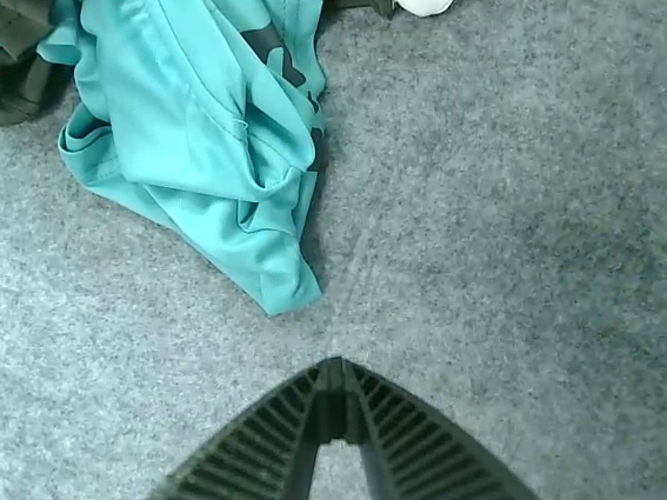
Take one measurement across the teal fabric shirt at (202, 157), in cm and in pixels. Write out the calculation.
Physical size ≈ 12.2 cm
Opposite edges: (62, 157), (324, 157)
Apparent size = 324 - 62 = 262 px
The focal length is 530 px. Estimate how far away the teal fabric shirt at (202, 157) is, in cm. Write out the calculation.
Depth = focal length × physical size / apparent size = 530 × 12.2 / 262 = 24.7 cm
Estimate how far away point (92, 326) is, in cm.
27.6
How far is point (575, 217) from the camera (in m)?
0.266
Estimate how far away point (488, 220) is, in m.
0.267
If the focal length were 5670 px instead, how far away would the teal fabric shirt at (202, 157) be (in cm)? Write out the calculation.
Depth = focal length × physical size / apparent size = 5670 × 12.2 / 262 = 264.0 cm
